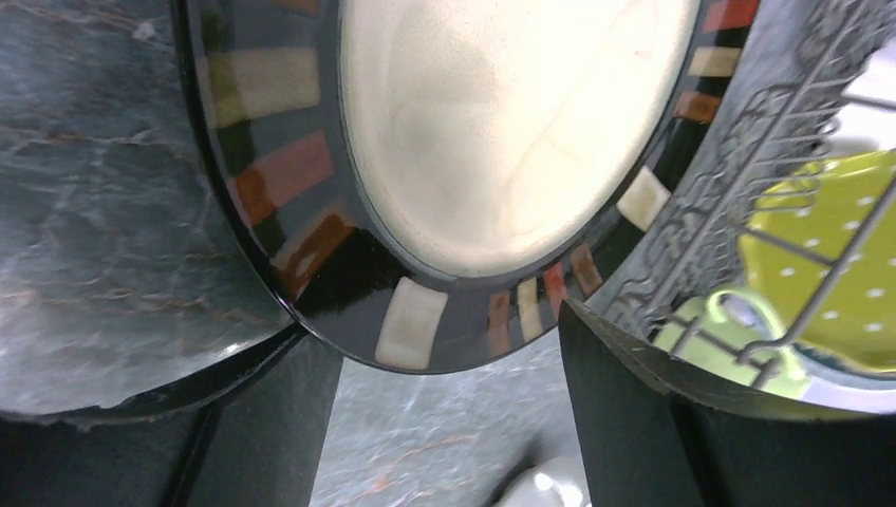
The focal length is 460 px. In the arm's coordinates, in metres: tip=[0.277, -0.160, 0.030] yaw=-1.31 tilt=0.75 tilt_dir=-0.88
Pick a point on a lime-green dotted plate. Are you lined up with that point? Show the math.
Lime-green dotted plate: pixel (851, 332)
Spot straight below the gripper: (435, 301)
Error right in the picture ≈ 0.357 m
Error up in the picture ≈ -0.167 m
Picture right, in the arm's axes = (cos(yaw), sin(yaw)) = (cos(-1.31), sin(-1.31)) = (0.258, -0.966)
Picture up, in the arm's axes = (-sin(yaw), cos(yaw)) = (0.966, 0.258)
Move = error right · picture right + error up · picture up = 0.357 · (0.258, -0.966) + (-0.167) · (0.966, 0.258) = (-0.069, -0.388) m
Target = tip + move = (0.277, -0.160) + (-0.069, -0.388) = (0.208, -0.548) m
Distance to move = √((-0.069)² + (-0.388)²) = 0.394 m
Lined up (within 0.02 m)? 0.394 ≥ 0.02, so no
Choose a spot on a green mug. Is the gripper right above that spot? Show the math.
Green mug: pixel (701, 353)
Spot straight below the gripper: (435, 301)
Error right in the picture ≈ 0.249 m
Error up in the picture ≈ -0.174 m
Picture right, in the arm's axes = (cos(yaw), sin(yaw)) = (cos(-1.31), sin(-1.31)) = (0.258, -0.966)
Picture up, in the arm's axes = (-sin(yaw), cos(yaw)) = (0.966, 0.258)
Move = error right · picture right + error up · picture up = 0.249 · (0.258, -0.966) + (-0.174) · (0.966, 0.258) = (-0.104, -0.285) m
Target = tip + move = (0.277, -0.160) + (-0.104, -0.285) = (0.173, -0.445) m
Distance to move = √((-0.104)² + (-0.285)²) = 0.303 m
Lined up (within 0.02 m)? 0.303 ≥ 0.02, so no
